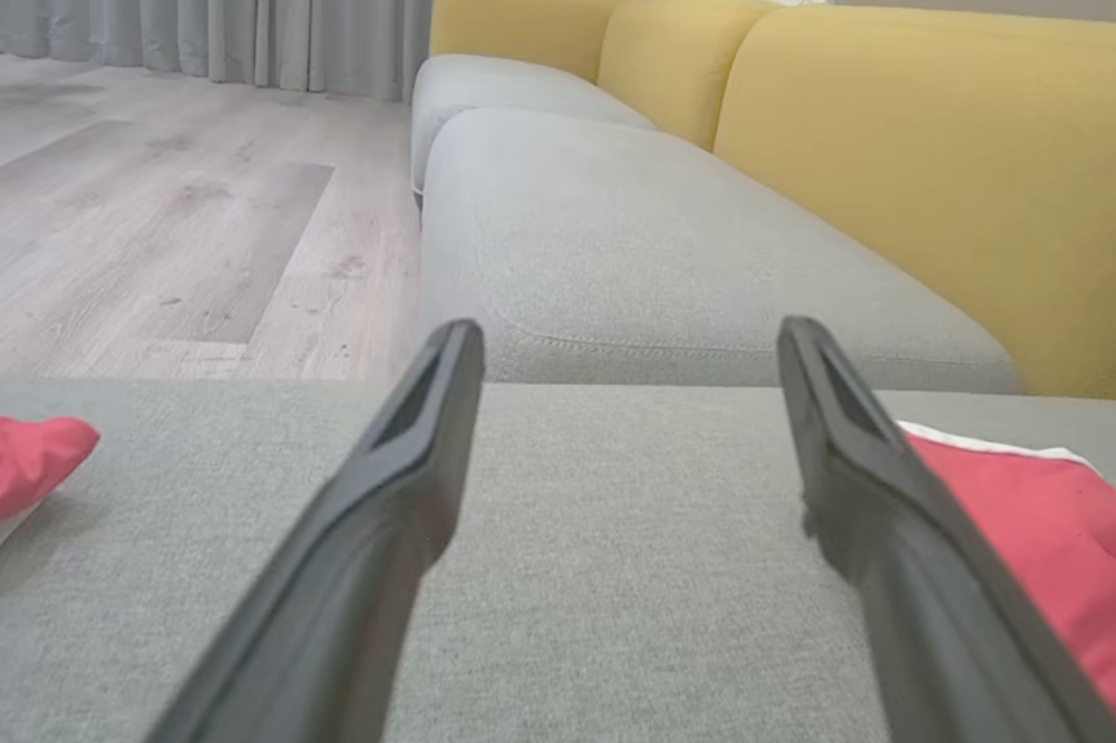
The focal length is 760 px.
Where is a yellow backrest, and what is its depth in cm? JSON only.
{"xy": [1115, 176], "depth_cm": 73.4}
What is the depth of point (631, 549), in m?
0.302
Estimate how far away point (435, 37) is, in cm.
270.6
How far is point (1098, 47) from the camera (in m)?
0.810
